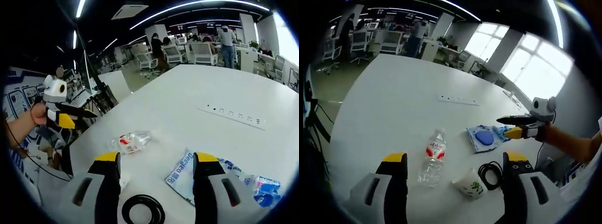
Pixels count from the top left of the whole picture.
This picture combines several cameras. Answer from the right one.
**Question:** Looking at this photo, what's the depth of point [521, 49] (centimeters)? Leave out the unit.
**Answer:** 198.0

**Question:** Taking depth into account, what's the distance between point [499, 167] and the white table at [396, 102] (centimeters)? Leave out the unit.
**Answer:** 48.2

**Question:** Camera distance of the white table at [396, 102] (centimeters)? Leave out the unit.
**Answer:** 33.1

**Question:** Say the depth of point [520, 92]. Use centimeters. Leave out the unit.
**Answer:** 214.0

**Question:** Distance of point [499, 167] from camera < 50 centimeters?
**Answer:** Yes.

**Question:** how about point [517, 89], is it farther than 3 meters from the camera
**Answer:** No.

